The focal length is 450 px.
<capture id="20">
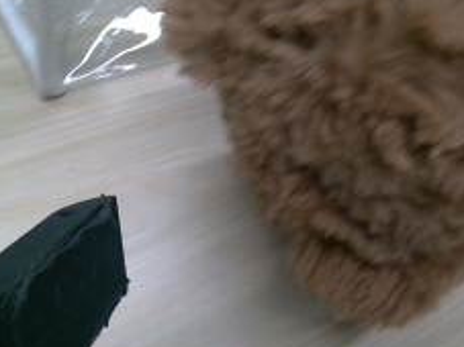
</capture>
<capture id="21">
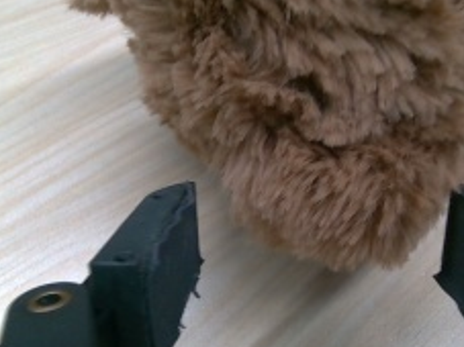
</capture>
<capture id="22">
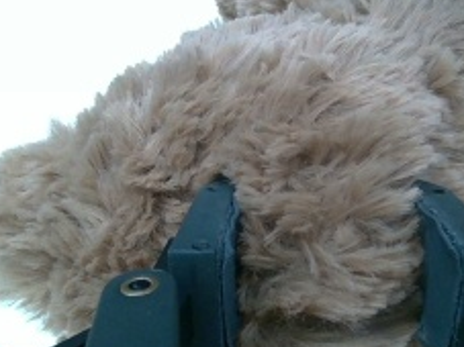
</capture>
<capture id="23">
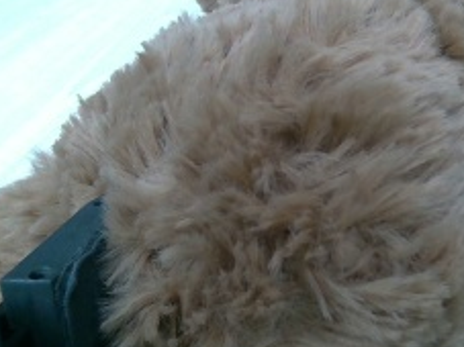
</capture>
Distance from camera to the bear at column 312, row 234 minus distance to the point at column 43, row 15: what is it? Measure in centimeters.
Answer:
-23.5
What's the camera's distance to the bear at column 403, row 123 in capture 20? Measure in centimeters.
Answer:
11.1
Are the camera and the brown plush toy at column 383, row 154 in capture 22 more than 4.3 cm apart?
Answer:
yes
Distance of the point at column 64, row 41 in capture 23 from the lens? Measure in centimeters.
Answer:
27.9
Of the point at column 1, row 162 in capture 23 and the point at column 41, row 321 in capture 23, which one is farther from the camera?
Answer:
point at column 1, row 162 in capture 23
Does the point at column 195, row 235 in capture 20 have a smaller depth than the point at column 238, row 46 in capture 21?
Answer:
no
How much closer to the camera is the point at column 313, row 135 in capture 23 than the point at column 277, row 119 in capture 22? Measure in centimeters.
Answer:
2.7
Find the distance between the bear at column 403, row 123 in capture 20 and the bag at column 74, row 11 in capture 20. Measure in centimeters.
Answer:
23.9
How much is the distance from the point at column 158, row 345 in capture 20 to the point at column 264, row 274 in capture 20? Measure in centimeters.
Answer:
4.8
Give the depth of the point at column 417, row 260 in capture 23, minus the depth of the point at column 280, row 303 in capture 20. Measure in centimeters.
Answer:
-10.8
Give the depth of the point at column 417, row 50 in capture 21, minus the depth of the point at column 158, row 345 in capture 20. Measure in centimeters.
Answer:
-8.6
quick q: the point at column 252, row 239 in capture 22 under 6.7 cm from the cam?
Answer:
no
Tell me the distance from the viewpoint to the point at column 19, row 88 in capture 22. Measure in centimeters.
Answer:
27.2
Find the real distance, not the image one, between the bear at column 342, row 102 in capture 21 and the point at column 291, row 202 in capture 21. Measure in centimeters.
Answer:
2.1
